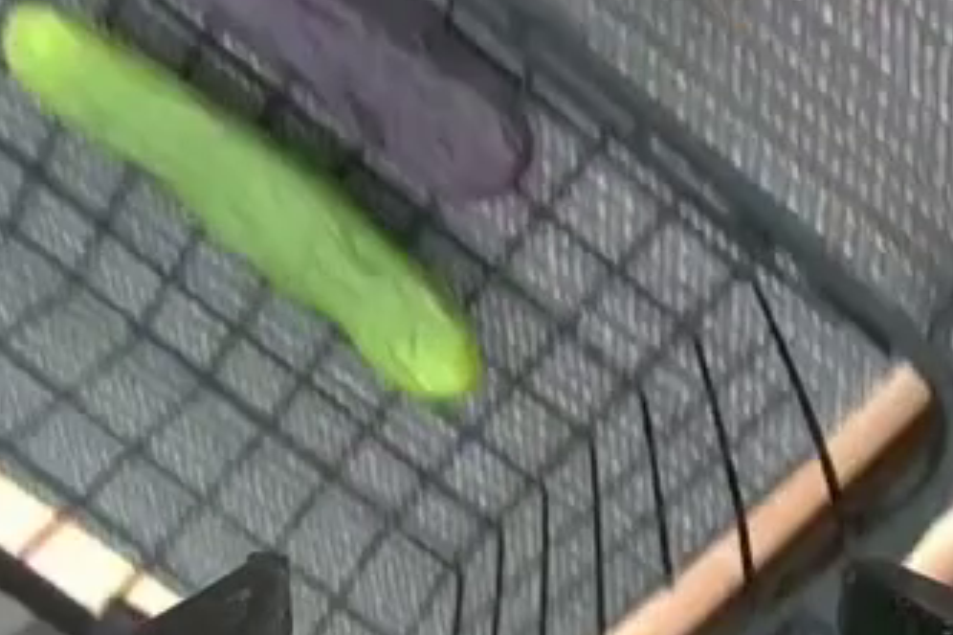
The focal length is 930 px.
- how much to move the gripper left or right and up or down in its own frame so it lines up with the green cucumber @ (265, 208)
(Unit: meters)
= 0.076 left; 0.022 up
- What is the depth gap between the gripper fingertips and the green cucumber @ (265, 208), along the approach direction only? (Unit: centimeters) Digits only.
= 17.8
